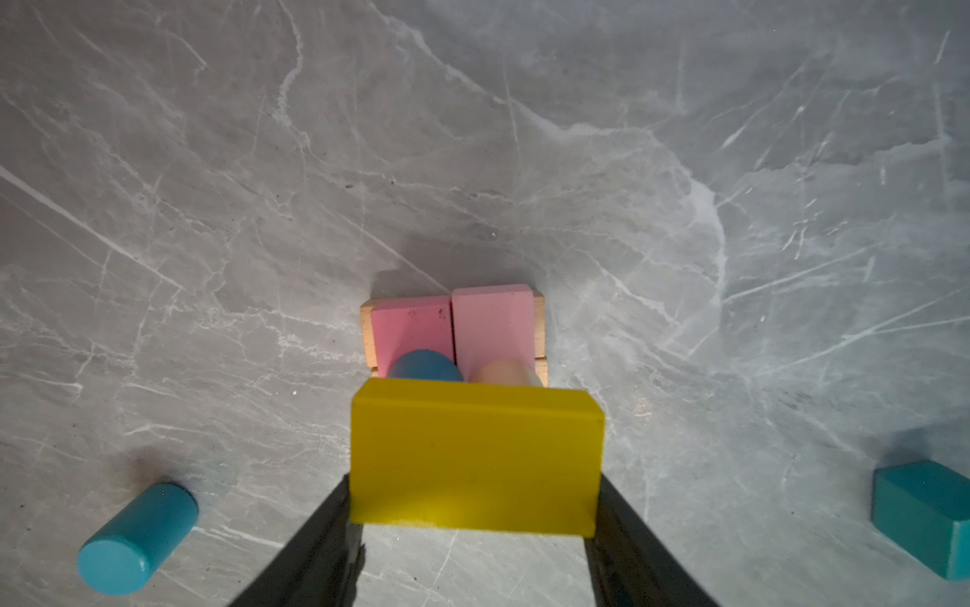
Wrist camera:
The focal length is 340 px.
Give me a length estimate for the yellow bar.
A: 11.2 cm
B: 21.3 cm
C: 6.0 cm
Answer: C
Hey, which is nearer the camera, the blue cylinder @ column 133, row 545 or the yellow bar?
A: the yellow bar
B: the blue cylinder
Answer: A
How distant is the blue cylinder @ column 133, row 545 from the yellow bar @ column 470, row 456?
A: 27.4 cm
B: 16.6 cm
Answer: B
